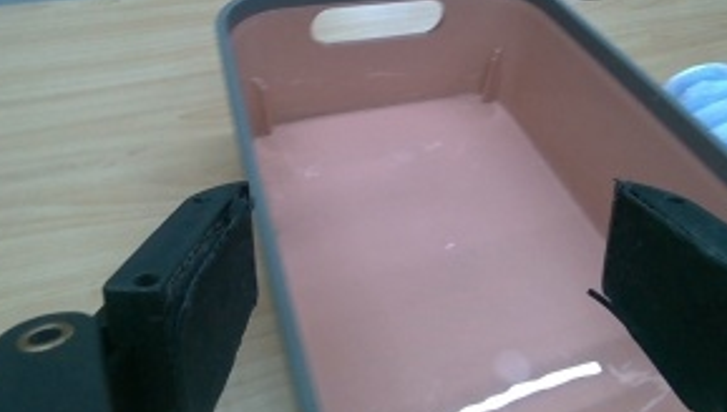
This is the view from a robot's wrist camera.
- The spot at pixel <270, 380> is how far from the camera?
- 0.238m
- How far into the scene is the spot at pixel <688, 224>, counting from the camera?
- 0.080m
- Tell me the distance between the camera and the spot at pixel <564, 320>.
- 0.264m
